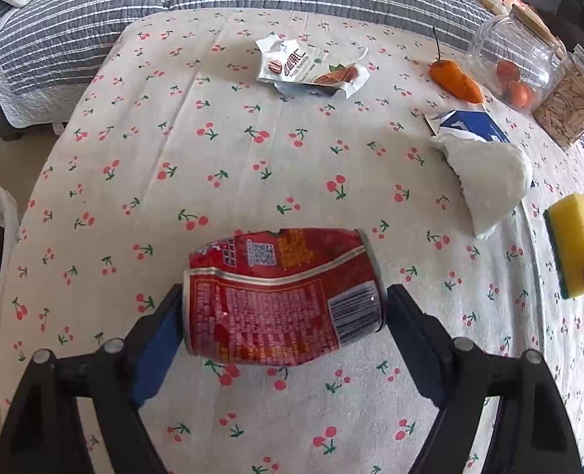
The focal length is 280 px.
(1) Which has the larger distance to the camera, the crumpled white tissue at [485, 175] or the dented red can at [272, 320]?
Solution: crumpled white tissue
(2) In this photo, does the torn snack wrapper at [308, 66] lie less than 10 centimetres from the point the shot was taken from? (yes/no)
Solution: no
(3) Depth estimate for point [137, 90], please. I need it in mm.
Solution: 195
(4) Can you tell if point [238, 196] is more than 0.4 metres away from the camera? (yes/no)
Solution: no
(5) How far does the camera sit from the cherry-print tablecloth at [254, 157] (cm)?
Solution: 17.5
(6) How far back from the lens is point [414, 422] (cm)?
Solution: 12.2
